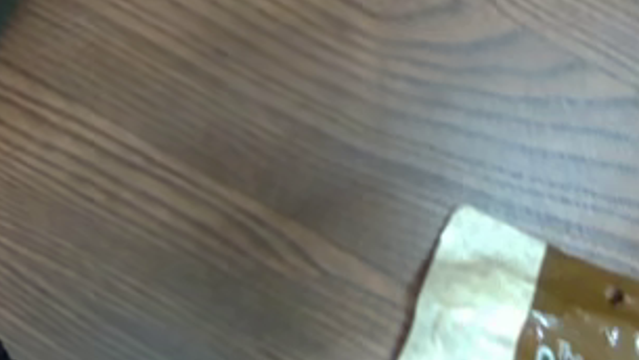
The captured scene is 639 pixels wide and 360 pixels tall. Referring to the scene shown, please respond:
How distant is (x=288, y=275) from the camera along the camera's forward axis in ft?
0.992

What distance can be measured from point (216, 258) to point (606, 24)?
7.93 inches

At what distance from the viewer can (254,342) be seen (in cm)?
30.4

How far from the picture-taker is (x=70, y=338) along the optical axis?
308 mm

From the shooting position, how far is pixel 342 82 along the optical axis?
0.981 ft

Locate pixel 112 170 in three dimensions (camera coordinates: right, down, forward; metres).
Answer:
(-0.090, -0.005, 0.305)

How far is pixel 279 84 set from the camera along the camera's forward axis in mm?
300

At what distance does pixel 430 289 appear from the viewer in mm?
293

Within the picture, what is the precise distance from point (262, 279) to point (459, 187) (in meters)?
0.095

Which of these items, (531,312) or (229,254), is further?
(229,254)

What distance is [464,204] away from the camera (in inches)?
11.71

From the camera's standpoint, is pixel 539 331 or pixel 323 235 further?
pixel 323 235

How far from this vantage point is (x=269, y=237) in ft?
0.992

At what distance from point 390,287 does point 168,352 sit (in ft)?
0.330

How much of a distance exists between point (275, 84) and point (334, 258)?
0.080 metres

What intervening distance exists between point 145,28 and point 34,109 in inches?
2.38

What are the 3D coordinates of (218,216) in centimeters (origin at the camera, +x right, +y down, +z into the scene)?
(-4.3, 1.6, 30.3)

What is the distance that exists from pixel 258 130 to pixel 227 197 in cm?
3.2

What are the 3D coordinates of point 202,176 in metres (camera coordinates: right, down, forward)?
(-0.051, -0.002, 0.303)

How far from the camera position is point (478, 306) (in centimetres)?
28.2
